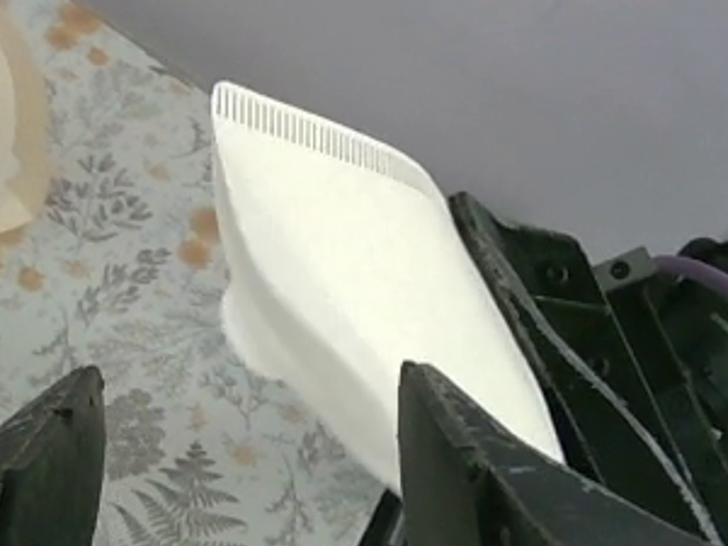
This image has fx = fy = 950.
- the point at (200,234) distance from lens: 0.81 metres.
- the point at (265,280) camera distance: 0.17 metres.
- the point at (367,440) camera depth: 0.19 metres.
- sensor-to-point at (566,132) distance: 0.89 metres.
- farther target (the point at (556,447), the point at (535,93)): The point at (535,93).
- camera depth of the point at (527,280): 0.27 metres.
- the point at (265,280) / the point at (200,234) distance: 0.65 metres.
